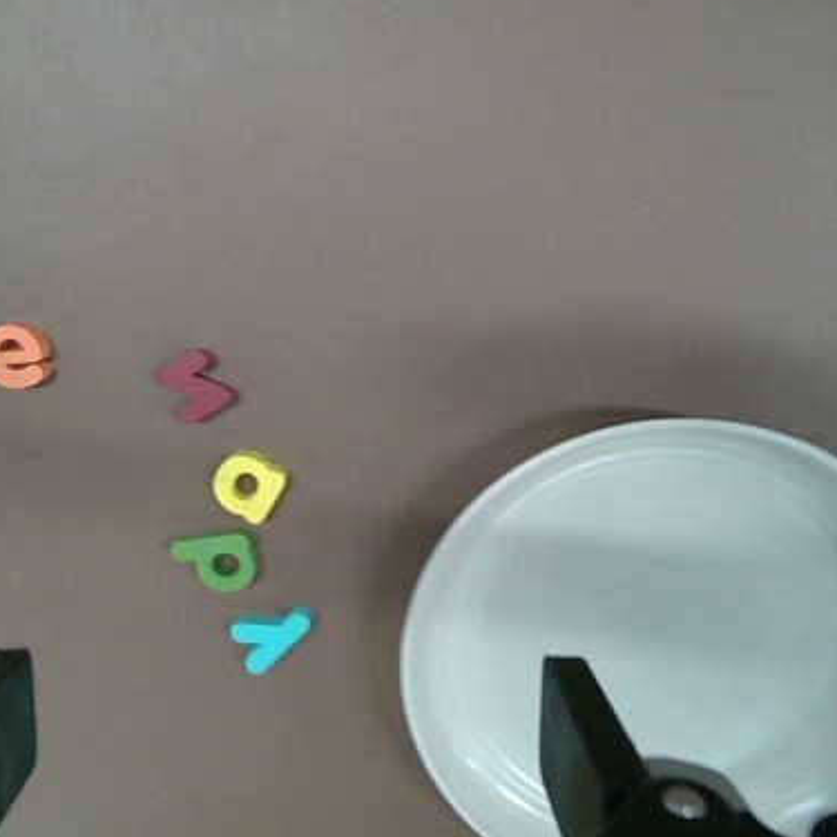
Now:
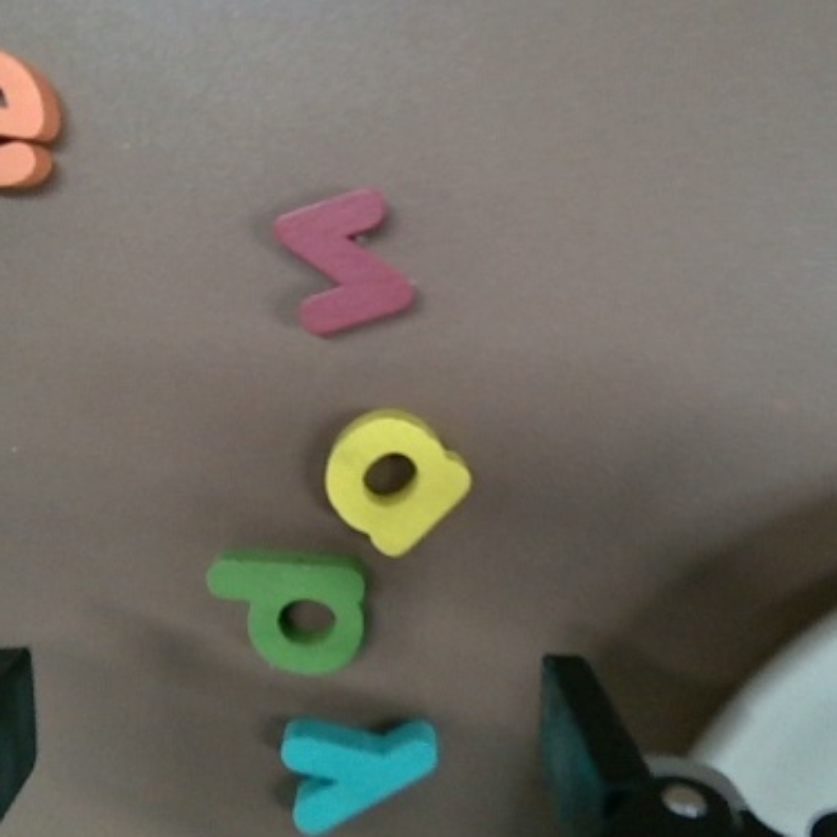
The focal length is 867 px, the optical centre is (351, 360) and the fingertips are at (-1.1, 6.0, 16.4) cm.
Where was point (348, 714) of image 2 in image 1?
[262, 608]
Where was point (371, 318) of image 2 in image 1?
[220, 408]
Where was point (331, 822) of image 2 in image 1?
[266, 665]
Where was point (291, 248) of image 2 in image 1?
[172, 384]
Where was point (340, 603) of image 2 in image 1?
[239, 552]
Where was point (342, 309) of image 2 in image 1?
[204, 407]
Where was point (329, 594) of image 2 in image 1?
[232, 549]
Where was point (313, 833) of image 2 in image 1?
[258, 673]
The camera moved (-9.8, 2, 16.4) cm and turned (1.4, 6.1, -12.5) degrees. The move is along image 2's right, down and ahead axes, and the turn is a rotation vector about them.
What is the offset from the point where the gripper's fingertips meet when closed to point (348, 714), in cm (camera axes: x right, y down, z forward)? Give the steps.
Match in image 1: (262, 608)
Lens distortion: small
With the camera's turn undone = (262, 608) rotated by (-1.4, -6.1, 12.5) degrees = (111, 600)
Shift in x = 111 - 348 = -237 px
Pixels from centre = 111 - 351 = -240 px
Depth = (focal length * move right - pixels from centre * move ahead) / shift = (867 * (-9.8) - (-240) * 16.4) / (-237) = (-8496.6 - (-3936)) / (-237) = -4560.6 / (-237) = 19.2 cm
Right of the camera = (x - centre x) * depth / focal length = (348 - 351) * 19.2 / 867 = -0.1 cm
Down from the camera = (y - centre y) * depth / focal length = (714 - 360) * 19.2 / 867 = 7.8 cm
From the fingertips = (right, down, depth) - fingertips = (-0.1, 7.8, 19.2) - (-1.1, 6.0, 16.4) = (1.0, 1.8, 2.8) cm
If I closed now, would that point be between the fingertips? no
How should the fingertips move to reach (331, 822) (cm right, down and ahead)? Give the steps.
Match in image 1: (266, 665)
Lens distortion: small
With the camera's turn undone = (266, 665) rotated by (-1.4, -6.1, 12.5) degrees = (102, 659)
Shift in x = 102 - 331 = -229 px
Pixels from centre = 102 - 351 = -249 px
Depth = (focal length * move right - pixels from centre * move ahead) / shift = (867 * (-9.8) - (-249) * 16.4) / (-229) = (-8496.6 - (-4083.6)) / (-229) = -4413 / (-229) = 19.3 cm
Right of the camera = (x - centre x) * depth / focal length = (331 - 351) * 19.3 / 867 = -0.4 cm
Down from the camera = (y - centre y) * depth / focal length = (822 - 360) * 19.3 / 867 = 10.3 cm
From the fingertips = (right, down, depth) - fingertips = (-0.4, 10.3, 19.3) - (-1.1, 6.0, 16.4) = (0.7, 4.3, 2.9) cm
If I closed now, would that point be between the fingertips? no
